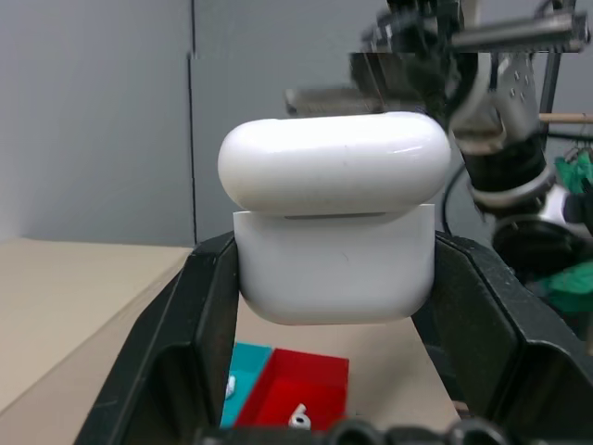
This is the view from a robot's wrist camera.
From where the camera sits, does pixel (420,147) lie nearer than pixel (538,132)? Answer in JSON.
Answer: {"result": true}
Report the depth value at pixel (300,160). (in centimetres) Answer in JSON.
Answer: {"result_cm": 7.5}
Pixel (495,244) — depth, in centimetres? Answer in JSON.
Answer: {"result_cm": 32.7}
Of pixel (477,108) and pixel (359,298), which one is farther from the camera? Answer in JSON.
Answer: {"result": "pixel (477,108)"}
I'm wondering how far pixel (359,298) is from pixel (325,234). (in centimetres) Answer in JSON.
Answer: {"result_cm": 1.8}
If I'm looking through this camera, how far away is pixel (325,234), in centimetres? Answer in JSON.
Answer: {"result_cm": 8.5}
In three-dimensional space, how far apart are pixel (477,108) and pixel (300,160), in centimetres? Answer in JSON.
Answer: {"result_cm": 19.1}
